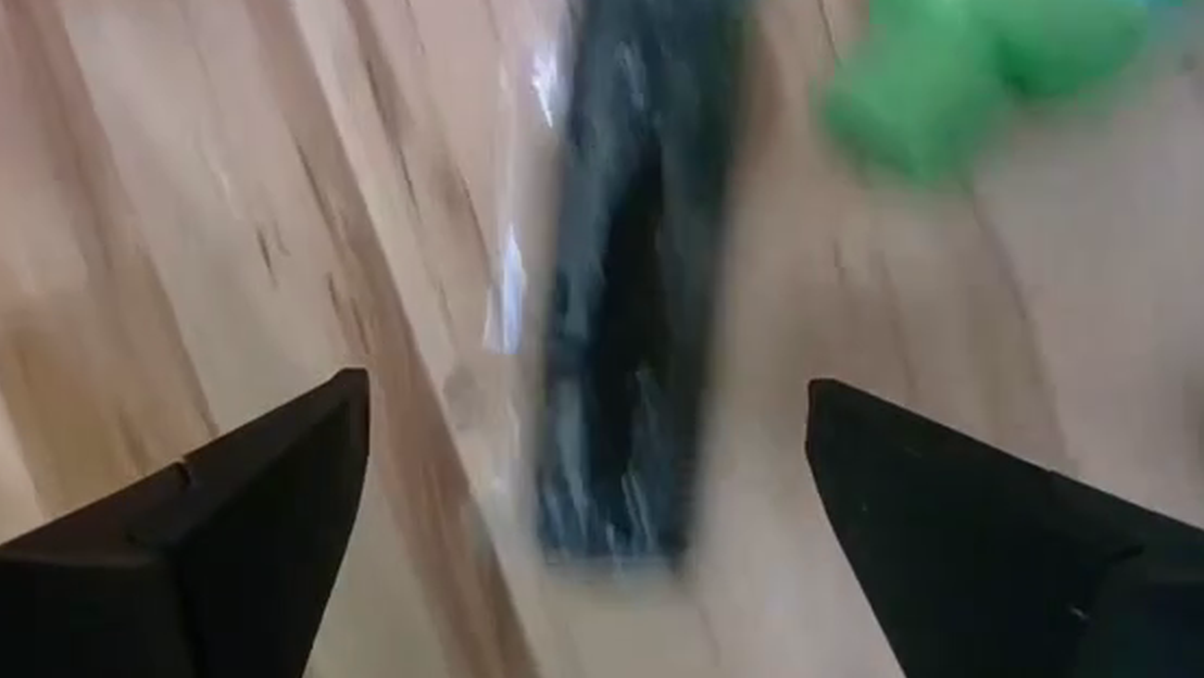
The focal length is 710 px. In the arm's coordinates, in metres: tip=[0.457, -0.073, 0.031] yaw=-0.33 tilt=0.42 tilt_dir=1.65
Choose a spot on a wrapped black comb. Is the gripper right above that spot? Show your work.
Wrapped black comb: at (642, 272)
Going straight down, the gripper lands at: (593, 418)
Error right in the image ~ 0.008 m
Error up in the image ~ 0.024 m
Image right, in the arm's axes = (cos(yaw), sin(yaw)) = (cos(-0.33), sin(-0.33)) = (0.946, -0.324)
Image up, in the arm's axes = (-sin(yaw), cos(yaw)) = (0.324, 0.946)
Move = error right * image right + error up * image up = 0.008 * (0.946, -0.324) + 0.024 * (0.324, 0.946) = (0.015, 0.020) m
New position = tip + move = (0.457, -0.073) + (0.015, 0.020) = (0.472, -0.053) m
Distance to move = sqrt(0.015**2 + 0.020**2) = 0.025 m
Lined up (within 0.02 m)? 0.025 >= 0.02, so no
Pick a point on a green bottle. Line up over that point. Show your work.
Green bottle: at (1000, 1)
Going straight down, the gripper lands at: (593, 418)
Error right in the image ~ 0.051 m
Error up in the image ~ 0.054 m
Image right, in the arm's axes = (cos(yaw), sin(yaw)) = (cos(-0.33), sin(-0.33)) = (0.946, -0.324)
Image up, in the arm's axes = (-sin(yaw), cos(yaw)) = (0.324, 0.946)
Move = error right * image right + error up * image up = 0.051 * (0.946, -0.324) + 0.054 * (0.324, 0.946) = (0.066, 0.035) m
New position = tip + move = (0.457, -0.073) + (0.066, 0.035) = (0.523, -0.038) m
Distance to move = sqrt(0.066**2 + 0.035**2) = 0.075 m
Lined up to begin with (within 0.02 m)? 0.075 >= 0.02, so no
